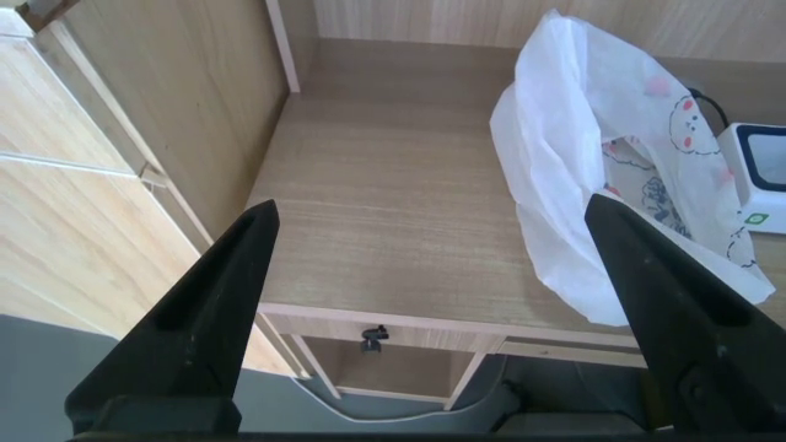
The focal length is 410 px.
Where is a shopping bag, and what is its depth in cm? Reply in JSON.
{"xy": [577, 184], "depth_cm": 38.3}
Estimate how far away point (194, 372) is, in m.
0.080
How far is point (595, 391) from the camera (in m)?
1.036
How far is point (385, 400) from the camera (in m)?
1.022
